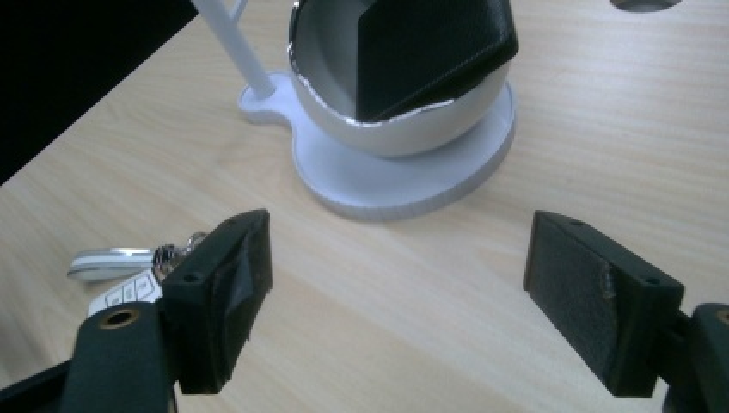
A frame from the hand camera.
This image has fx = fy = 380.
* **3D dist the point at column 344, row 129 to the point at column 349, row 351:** 12.8 centimeters
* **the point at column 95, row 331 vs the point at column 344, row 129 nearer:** The point at column 95, row 331
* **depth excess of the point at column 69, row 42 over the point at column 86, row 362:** 54.9 centimeters
